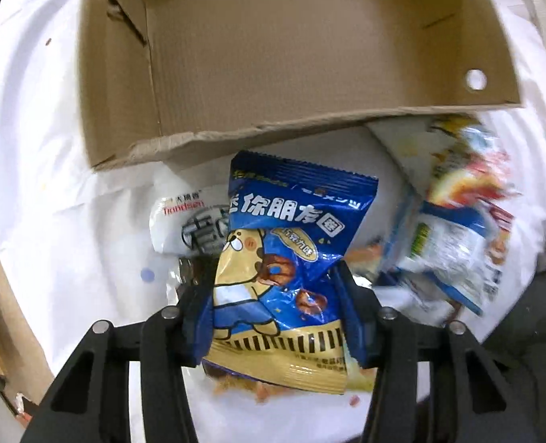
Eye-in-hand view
1. quick q: the blue bear snack bag at pixel [289, 267] under 200 mm from the cam? Write 1 for yes and 0 for no.
1
2. Need to know the nearer one: pixel [244, 157] or pixel [291, 73].
pixel [244, 157]
3. How do pixel [390, 136] and pixel [426, 65] compare, which is closer to the camera?
pixel [390, 136]
4. What's the camera's distance to the cardboard box at pixel [317, 47] (millimetres)?
roughly 166 mm
5. Determine the additional camera distance of pixel [441, 94] over pixel [269, 283]. (Unit: millimetres)
roughly 83 mm
6. Are the camera and pixel [429, 123] separated by more than 300 mm? Write 1 for yes and 0 for no.
0
7. The blue bear snack bag at pixel [289, 267] from the cardboard box at pixel [317, 47], distance (millimetres)?
roughly 178 mm
8. If I drew a straight line from pixel [429, 123] to pixel [390, 136], how long would it be (millimetres)?
roughly 32 mm
